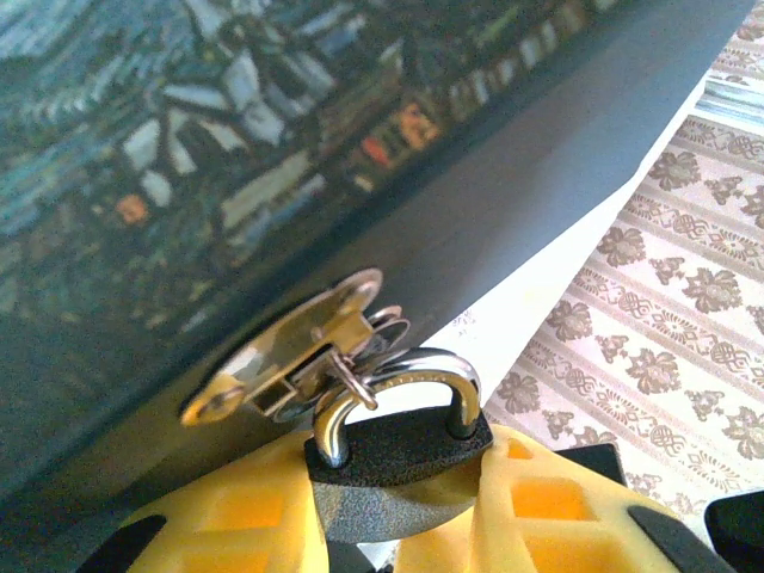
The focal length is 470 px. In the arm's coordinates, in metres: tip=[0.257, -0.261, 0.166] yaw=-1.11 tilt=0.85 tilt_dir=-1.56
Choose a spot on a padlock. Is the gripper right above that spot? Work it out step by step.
Padlock: pixel (394, 476)
Going straight down, the gripper lands at: (98, 181)
Error right in the image ~ -0.007 m, ignoring height (the point only appears right of the landing spot because of the viewpoint)
Error up in the image ~ 0.015 m, ignoring height (the point only appears below the landing spot because of the viewpoint)
Image right, in the arm's axes = (cos(yaw), sin(yaw)) = (cos(-1.11), sin(-1.11)) = (0.445, -0.896)
Image up, in the arm's axes = (-sin(yaw), cos(yaw)) = (0.896, 0.445)
Move = error right * image right + error up * image up = -0.007 * (0.445, -0.896) + 0.015 * (0.896, 0.445) = (0.010, 0.013) m
New position = tip + move = (0.257, -0.261) + (0.010, 0.013) = (0.267, -0.248) m
Length of the move = sqrt(0.010**2 + 0.013**2) = 0.016 m
Lined up (within 0.02 m)? 0.016 < 0.02, so yes
